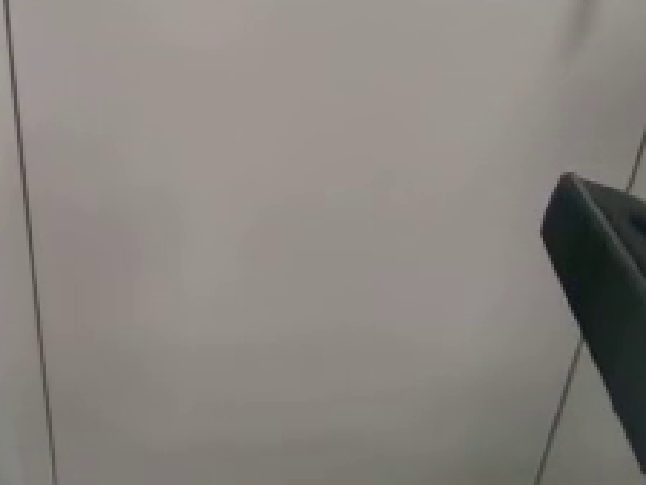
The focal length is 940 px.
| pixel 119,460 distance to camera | 75.9 centimetres |
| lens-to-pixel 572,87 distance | 61.6 centimetres |
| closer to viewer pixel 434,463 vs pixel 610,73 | pixel 610,73 |
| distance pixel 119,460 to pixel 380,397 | 21.9 centimetres |
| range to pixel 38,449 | 73.7 centimetres |
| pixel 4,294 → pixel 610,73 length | 42.5 centimetres |
